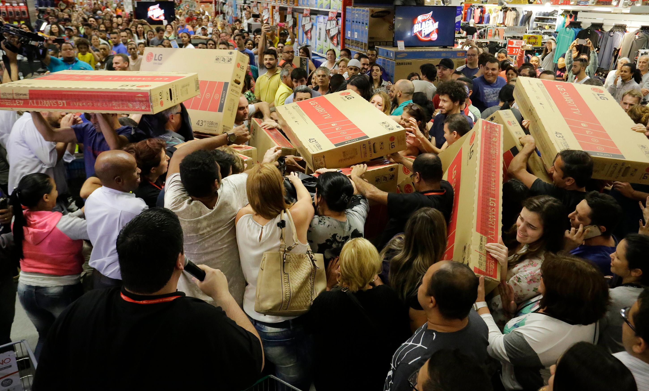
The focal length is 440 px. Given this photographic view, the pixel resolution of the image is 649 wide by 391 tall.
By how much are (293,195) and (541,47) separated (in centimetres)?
1096

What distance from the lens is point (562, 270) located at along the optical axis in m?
1.69

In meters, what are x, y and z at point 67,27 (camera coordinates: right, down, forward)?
(-6.55, -4.30, 11.20)

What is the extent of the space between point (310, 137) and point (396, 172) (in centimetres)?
66

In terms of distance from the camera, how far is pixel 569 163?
8.28 ft

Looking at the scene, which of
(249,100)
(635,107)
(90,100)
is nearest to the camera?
(90,100)

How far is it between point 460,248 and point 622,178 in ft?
4.25

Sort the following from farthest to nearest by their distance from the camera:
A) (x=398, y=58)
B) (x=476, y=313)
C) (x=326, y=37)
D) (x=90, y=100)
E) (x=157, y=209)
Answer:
(x=326, y=37), (x=398, y=58), (x=90, y=100), (x=476, y=313), (x=157, y=209)

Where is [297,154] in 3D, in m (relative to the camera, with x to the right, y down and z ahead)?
(-0.21, -0.32, 3.37)

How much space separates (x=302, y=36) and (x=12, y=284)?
9051 mm

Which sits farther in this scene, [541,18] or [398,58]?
[541,18]

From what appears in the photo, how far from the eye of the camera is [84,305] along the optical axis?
135 cm

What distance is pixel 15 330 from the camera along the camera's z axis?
331cm

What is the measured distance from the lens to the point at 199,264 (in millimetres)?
1915

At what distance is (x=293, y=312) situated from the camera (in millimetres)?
2019

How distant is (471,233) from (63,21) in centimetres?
1602

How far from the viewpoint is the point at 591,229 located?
7.39ft

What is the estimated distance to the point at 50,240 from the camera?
8.03 feet

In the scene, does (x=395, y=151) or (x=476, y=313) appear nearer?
(x=476, y=313)

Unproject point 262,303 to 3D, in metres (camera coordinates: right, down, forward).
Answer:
(-0.28, 0.49, 1.98)

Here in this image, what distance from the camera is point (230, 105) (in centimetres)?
372

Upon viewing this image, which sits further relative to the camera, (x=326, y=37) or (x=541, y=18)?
(x=541, y=18)

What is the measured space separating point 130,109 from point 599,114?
10.3ft
